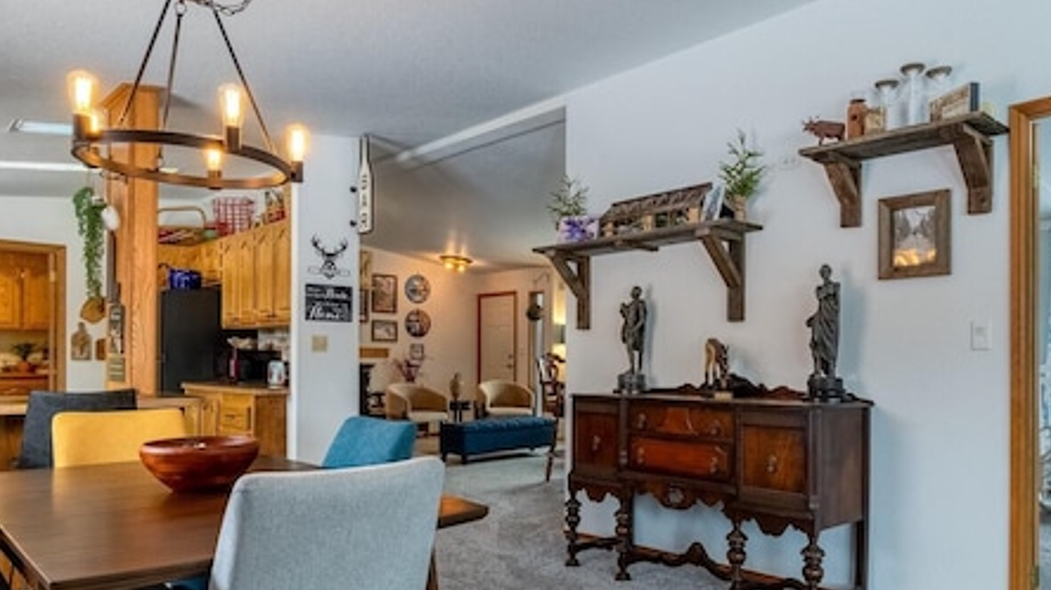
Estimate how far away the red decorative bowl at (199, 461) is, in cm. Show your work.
Endpoints: (139, 460), (259, 454)
Real size ≈ 31.8 cm
Size in the image = √((259 − 139)² + (460 − 454)²) = 120 px
Focal length ≈ 800 px
Depth = focal length × real size ÷ size in the image = 800 × 31.8 ÷ 120 = 212.0 cm
